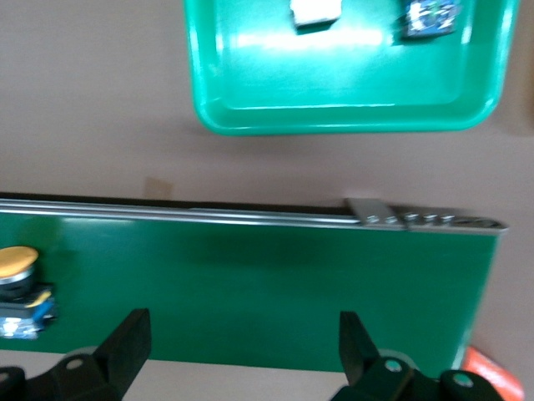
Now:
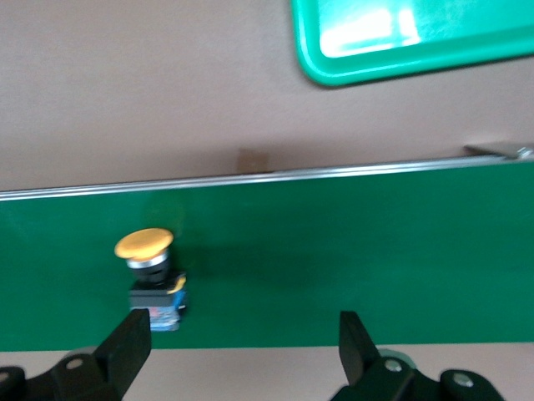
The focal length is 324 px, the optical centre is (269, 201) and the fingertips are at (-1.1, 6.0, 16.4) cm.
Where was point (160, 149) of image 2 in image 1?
[67, 167]
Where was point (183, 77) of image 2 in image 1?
[95, 107]
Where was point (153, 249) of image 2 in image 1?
[14, 268]
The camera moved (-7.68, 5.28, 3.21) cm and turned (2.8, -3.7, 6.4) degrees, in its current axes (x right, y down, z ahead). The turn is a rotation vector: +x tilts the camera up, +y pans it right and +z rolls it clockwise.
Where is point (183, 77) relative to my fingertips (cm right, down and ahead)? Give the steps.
Same point in image 1: (95, 107)
Lens distortion: small
Without the rotation = (95, 107) rotated by (-2.8, 3.7, -6.4) degrees = (115, 145)
Parallax in x = 115 - 183 = -68 px
Pixels from centre = 115 - 269 = -154 px
Depth = (focal length * move right - pixels from centre * move ahead) / parallax = (324 * (-7.68) - (-154) * 3.21) / (-68) = (-2488.32 - (-494.34)) / (-68) = -1993.98 / (-68) = 29.3 cm
Right of the camera ~ -7.9 cm
Down from the camera ~ -11.4 cm
Offset = (right, down, depth) - fingertips = (-7.9, -11.4, 29.3) - (-1.1, 6.0, 16.4) = (-6.8, -17.4, 12.9) cm
Between the fingers? no
